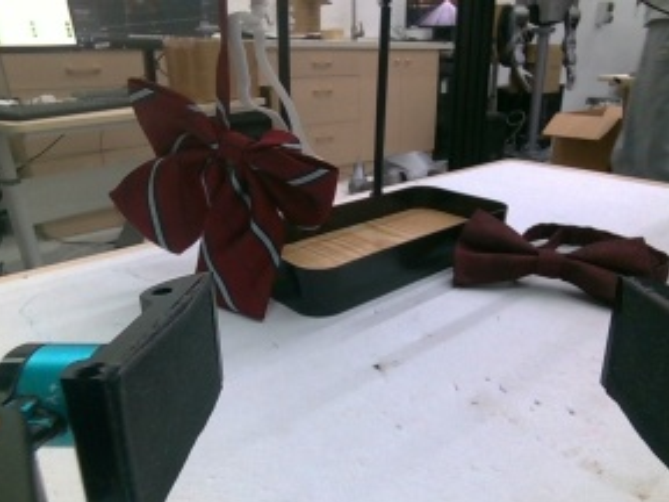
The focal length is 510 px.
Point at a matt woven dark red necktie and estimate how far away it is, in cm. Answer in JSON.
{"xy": [498, 252], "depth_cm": 33.4}
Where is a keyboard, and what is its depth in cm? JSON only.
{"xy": [84, 105], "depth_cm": 134.0}
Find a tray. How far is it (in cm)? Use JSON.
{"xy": [354, 273], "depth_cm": 29.7}
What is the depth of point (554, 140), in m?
2.211
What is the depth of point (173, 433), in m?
0.079
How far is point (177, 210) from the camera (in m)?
0.300
